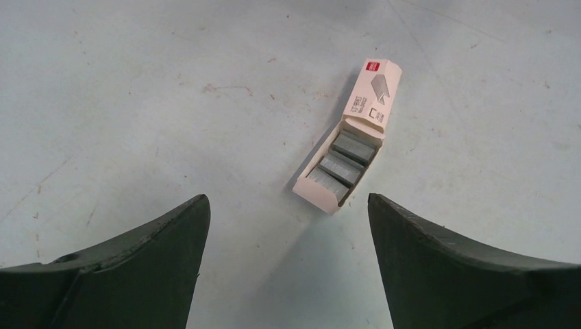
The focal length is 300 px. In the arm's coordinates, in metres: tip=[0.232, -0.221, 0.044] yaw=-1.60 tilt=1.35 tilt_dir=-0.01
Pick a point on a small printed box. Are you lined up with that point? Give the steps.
Small printed box: pixel (329, 178)
Spot straight below the gripper: (293, 221)
Error right in the image ≈ 0.023 m
Error up in the image ≈ 0.025 m
Image right, in the arm's axes = (cos(yaw), sin(yaw)) = (cos(-1.60), sin(-1.60)) = (-0.029, -1.000)
Image up, in the arm's axes = (-sin(yaw), cos(yaw)) = (1.000, -0.029)
Move = error right × image right + error up × image up = 0.023 × (-0.029, -1.000) + 0.025 × (1.000, -0.029) = (0.024, -0.024) m
New position = tip + move = (0.232, -0.221) + (0.024, -0.024) = (0.256, -0.245) m
Distance to move = √(0.024² + (-0.024)²) = 0.034 m
Lined up (within 0.02 m)? 0.034 ≥ 0.02, so no
